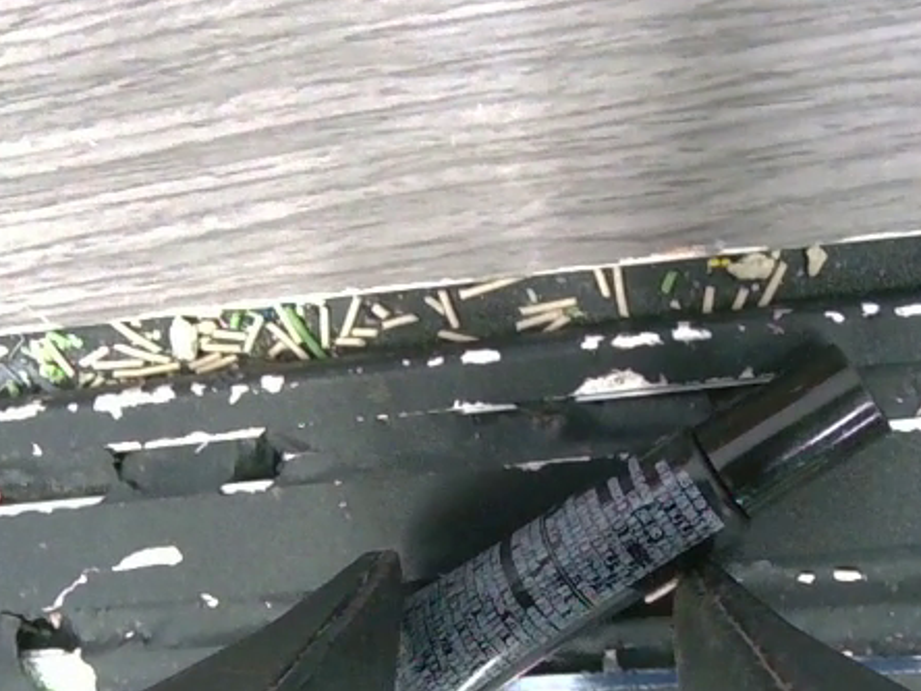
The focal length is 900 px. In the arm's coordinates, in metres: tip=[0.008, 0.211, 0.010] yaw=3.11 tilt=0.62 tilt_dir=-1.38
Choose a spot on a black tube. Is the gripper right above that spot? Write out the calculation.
Black tube: pixel (583, 561)
Spot straight below the gripper: (532, 578)
Offset right in the image ≈ 0.010 m
Offset up in the image ≈ 0.007 m
Image right, in the arm's axes = (cos(yaw), sin(yaw)) = (cos(3.11), sin(3.11)) = (-1.000, 0.032)
Image up, in the arm's axes = (-sin(yaw), cos(yaw)) = (-0.032, -1.000)
Move = offset right × image right + offset up × image up = 0.010 × (-1.000, 0.032) + 0.007 × (-0.032, -1.000) = (-0.010, -0.007) m
Target = tip + move = (0.008, 0.211) + (-0.010, -0.007) = (-0.002, 0.204) m
Length of the move = √((-0.010)² + (-0.007)²) = 0.012 m
Lined up (within 0.02 m)? 0.012 < 0.02, so yes
